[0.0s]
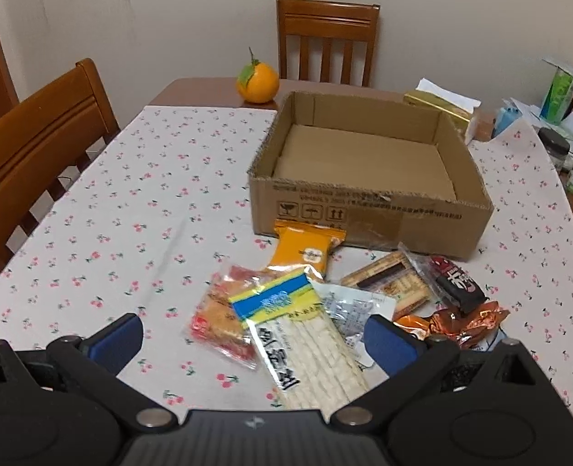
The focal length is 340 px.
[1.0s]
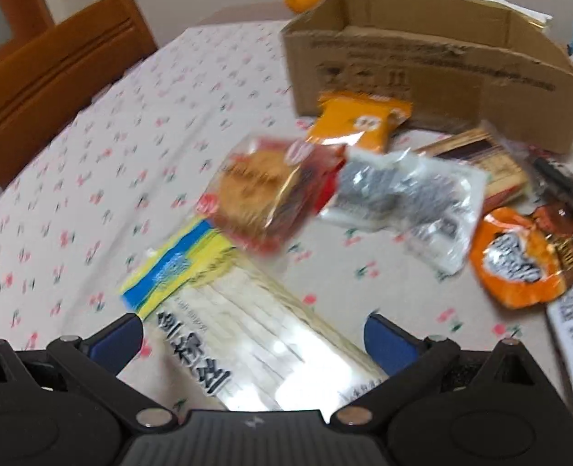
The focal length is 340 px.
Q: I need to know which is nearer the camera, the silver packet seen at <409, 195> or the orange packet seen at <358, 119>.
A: the silver packet
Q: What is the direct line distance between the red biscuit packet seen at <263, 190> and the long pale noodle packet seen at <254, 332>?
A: 0.081 meters
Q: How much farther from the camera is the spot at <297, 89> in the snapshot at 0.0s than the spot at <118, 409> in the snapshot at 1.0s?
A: 0.623 meters
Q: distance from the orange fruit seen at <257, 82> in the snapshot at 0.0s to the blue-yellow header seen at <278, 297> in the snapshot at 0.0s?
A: 0.449 meters
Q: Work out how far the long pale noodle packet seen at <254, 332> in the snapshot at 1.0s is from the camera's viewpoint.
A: 0.151 meters
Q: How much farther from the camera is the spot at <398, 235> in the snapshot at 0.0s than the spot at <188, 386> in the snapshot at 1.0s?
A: 0.191 meters
